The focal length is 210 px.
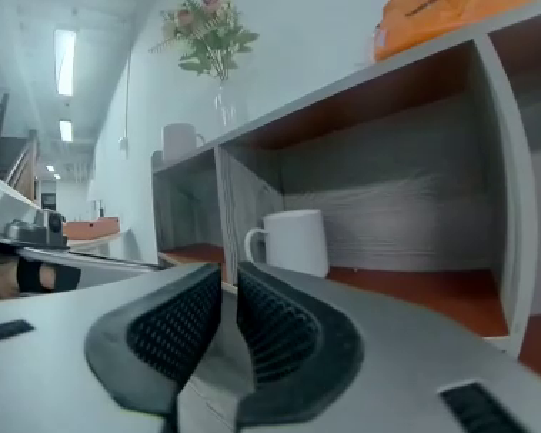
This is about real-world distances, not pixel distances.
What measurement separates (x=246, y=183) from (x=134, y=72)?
5.180 feet

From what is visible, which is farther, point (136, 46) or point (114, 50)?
point (114, 50)

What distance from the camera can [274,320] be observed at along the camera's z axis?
0.305 feet

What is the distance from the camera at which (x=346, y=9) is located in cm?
23.7

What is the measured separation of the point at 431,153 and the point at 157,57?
1.202 m

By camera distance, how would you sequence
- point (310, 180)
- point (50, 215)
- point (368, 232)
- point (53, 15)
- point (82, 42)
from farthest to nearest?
1. point (82, 42)
2. point (53, 15)
3. point (310, 180)
4. point (368, 232)
5. point (50, 215)

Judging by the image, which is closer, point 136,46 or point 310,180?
point 310,180

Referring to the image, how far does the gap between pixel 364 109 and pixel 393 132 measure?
67 millimetres

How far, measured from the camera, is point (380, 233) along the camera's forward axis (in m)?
0.295

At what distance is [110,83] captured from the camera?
194.3cm

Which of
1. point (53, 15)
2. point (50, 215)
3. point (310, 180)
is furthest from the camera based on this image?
point (53, 15)

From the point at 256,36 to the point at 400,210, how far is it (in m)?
0.388

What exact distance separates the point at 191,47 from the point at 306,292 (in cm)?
40.4

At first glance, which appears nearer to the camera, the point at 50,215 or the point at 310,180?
the point at 50,215

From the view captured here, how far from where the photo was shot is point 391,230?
0.931 feet

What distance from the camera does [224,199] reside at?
30.2cm

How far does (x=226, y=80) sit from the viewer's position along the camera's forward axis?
0.338m

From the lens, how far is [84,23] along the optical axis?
3.442 feet

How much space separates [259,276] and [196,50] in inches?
15.31

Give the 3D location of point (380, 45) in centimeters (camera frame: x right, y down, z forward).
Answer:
(10.1, -13.7, 14.0)

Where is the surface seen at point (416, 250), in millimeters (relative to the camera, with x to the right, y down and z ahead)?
(186, 51, 266)

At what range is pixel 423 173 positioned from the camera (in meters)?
0.243

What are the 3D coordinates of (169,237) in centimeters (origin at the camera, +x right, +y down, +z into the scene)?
(-26.7, 6.6, 54.7)
